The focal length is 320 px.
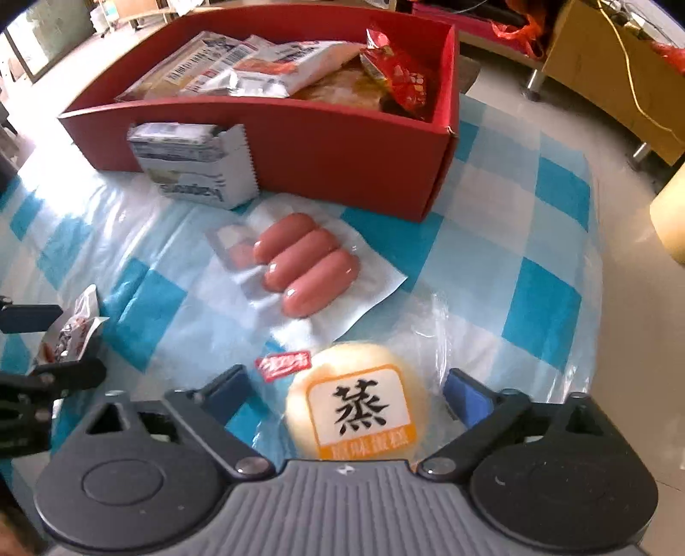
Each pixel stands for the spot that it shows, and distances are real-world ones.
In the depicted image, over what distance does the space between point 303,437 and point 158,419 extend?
0.156ft

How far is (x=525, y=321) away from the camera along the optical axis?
0.526 ft

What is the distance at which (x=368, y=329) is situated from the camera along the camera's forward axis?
0.16 m

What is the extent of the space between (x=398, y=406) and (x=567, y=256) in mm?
163

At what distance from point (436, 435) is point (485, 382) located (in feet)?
0.13

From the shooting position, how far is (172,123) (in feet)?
0.45

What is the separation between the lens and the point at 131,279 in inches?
6.55

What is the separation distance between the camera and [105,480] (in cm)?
4.1

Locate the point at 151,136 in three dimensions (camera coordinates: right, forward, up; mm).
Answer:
(-105, 133, 87)

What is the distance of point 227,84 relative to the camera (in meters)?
0.16

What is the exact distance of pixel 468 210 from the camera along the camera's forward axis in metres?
0.18

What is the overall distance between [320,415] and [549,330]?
14.2 centimetres

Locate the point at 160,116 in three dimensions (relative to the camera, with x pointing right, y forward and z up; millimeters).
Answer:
(-103, 135, 101)

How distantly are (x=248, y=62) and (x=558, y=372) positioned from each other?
27.8 centimetres

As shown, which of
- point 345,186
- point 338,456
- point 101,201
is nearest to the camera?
point 338,456

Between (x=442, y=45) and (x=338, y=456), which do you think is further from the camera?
(x=442, y=45)

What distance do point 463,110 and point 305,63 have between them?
0.466 feet

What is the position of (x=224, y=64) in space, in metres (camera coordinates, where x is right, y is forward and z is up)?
(-0.095, 0.187, 0.182)

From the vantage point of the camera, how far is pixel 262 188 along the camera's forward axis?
184mm

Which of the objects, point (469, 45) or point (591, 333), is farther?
point (469, 45)

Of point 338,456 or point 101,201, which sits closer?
point 338,456

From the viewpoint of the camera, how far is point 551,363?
15.4 cm

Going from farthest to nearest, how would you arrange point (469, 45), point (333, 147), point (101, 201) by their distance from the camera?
point (469, 45) → point (101, 201) → point (333, 147)
